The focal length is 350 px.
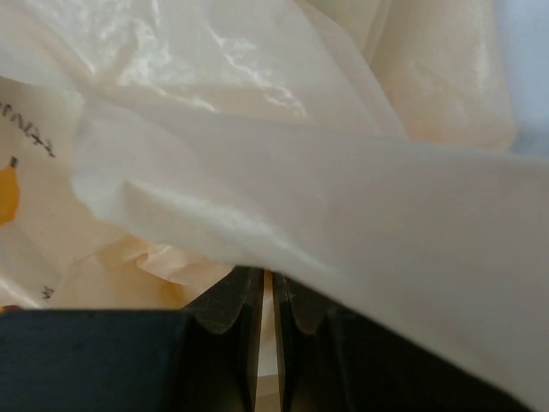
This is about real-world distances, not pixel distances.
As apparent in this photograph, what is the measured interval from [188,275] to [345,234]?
0.066 metres

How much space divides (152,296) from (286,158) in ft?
0.284

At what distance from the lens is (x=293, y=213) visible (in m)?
0.129

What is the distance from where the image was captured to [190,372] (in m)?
0.044

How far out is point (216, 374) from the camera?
0.054m

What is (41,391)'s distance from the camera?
3.0 cm

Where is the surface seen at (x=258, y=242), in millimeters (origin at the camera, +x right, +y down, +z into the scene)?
(-6, 13, 126)

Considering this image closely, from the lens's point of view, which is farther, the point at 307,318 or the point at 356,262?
the point at 356,262

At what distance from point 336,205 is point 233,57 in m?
0.071

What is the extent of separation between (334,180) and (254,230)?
35 millimetres

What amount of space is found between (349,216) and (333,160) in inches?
0.87

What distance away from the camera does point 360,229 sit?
0.429ft

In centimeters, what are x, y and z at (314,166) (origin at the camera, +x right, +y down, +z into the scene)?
(1.5, -1.5, 13.3)

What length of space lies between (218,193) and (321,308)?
0.068 metres

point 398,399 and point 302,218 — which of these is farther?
point 302,218

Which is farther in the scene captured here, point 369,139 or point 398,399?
point 369,139

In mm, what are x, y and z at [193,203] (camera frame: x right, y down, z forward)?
(-31, -1, 135)

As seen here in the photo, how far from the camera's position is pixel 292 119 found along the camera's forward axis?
0.456 feet

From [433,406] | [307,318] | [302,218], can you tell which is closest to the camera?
[433,406]

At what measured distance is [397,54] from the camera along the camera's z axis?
0.433 ft

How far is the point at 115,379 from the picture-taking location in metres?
0.030

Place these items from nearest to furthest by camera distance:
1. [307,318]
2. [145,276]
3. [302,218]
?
[307,318], [302,218], [145,276]

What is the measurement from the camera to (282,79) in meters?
0.136
